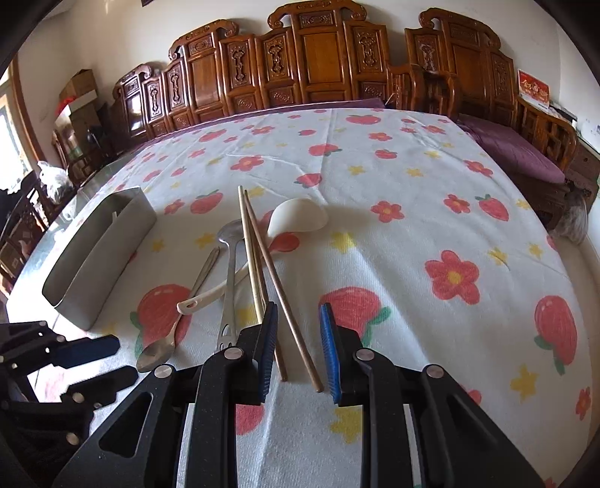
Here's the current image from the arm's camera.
- how far away is point (380,331) from the camera in this shot
Report lengths in cm. Roughly is fine.
= 15
- Q: distance between point (329,144) and point (380,331), in cm? Roughly is fine.
= 32
- Could you check if point (464,169) is closer to the camera than 10 centimeters? (Y/N)
= N.
- Tell me how far into the scene point (158,156) sits, measured from the camera. Report lengths in cm. Roughly is fine.
= 53
- Would you say point (329,144) sits under 20 centimeters away from the camera? (Y/N)
= N.
- Let me know how far beyond point (432,240) point (165,253) sits along the viewing direction. Report lengths in cm. Roughly is fine.
= 5
- How far from point (165,253) is point (432,240), in cm? Roughly is fine.
= 29
- Give the depth of point (203,275) relative to the camera. Report lengths in cm. Roughly is fine.
= 21
